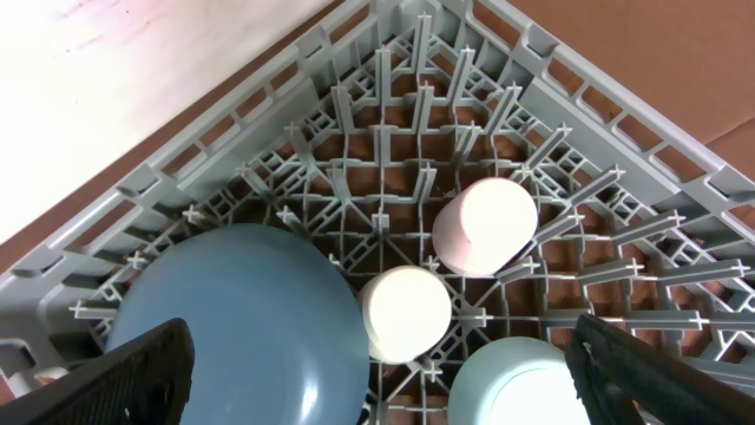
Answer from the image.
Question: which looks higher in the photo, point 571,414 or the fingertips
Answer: the fingertips

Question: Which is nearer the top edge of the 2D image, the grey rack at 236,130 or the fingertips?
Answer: the grey rack at 236,130

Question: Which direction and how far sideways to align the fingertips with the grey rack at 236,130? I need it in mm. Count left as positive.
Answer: +129

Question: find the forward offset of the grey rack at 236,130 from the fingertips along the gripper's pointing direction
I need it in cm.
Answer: 27.9

